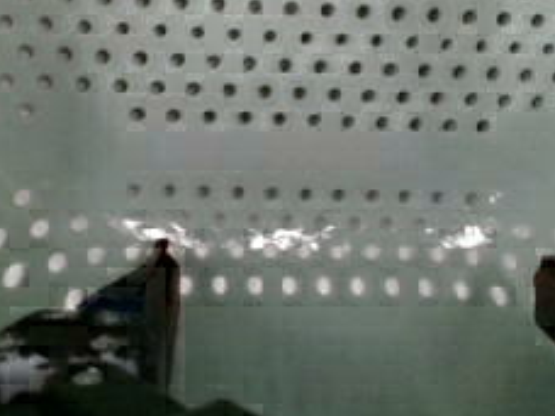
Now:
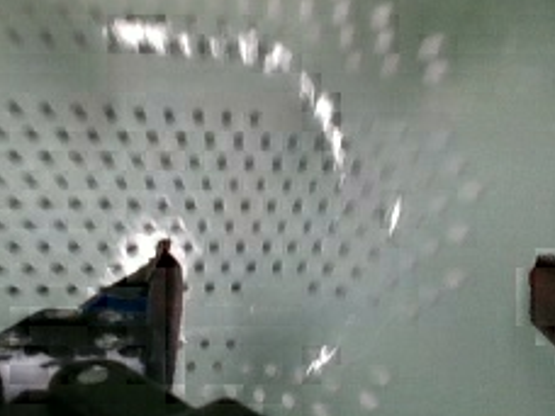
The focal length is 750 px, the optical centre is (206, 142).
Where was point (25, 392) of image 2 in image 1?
on the gripper
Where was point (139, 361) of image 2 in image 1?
on the gripper
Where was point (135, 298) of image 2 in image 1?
on the gripper
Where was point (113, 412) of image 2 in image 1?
on the gripper
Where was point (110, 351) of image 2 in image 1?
on the gripper
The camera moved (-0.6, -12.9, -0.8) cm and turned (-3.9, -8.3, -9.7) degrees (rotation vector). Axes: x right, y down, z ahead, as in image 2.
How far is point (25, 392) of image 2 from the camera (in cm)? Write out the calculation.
Match in image 1: it moves with the camera, so can't triangulate
Estimated depth ≈ 10.8 cm
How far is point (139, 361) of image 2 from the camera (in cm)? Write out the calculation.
Match in image 1: it moves with the camera, so can't triangulate
Estimated depth ≈ 11.2 cm
